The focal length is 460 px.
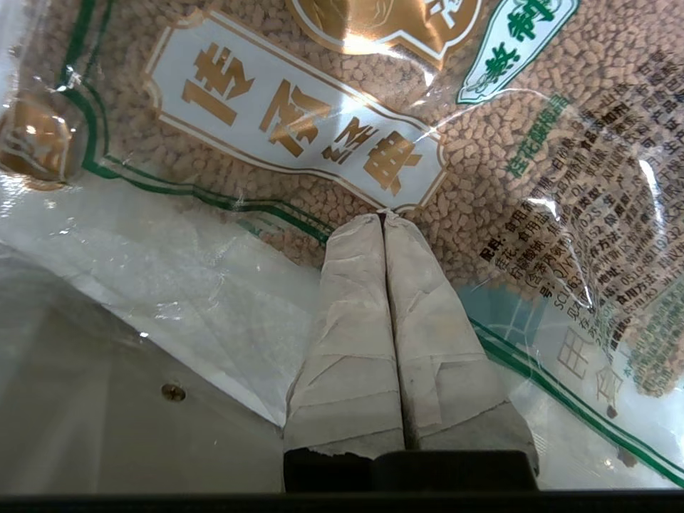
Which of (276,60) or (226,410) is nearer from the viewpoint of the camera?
(276,60)

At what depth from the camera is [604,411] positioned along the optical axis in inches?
6.04

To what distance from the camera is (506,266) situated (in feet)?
0.47

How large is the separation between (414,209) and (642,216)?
0.07 m

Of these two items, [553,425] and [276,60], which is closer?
[276,60]

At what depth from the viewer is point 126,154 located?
0.13 meters

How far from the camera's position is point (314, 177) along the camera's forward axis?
130 mm

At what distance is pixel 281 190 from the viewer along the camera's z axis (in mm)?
132

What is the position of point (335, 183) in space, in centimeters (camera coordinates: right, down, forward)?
(-0.2, -2.1, 13.3)

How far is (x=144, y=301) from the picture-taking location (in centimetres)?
15.0

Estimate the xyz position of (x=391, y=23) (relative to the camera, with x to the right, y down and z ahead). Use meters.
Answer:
(0.012, -0.058, 0.114)

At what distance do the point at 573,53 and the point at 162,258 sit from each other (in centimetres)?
13.2

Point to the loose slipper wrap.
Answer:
(118, 285)

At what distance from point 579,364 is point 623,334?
1.7cm

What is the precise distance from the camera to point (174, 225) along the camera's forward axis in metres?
0.14

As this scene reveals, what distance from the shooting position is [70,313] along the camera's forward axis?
0.16 metres

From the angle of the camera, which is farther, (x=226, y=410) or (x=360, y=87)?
(x=226, y=410)

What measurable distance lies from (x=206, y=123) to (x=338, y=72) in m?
0.04
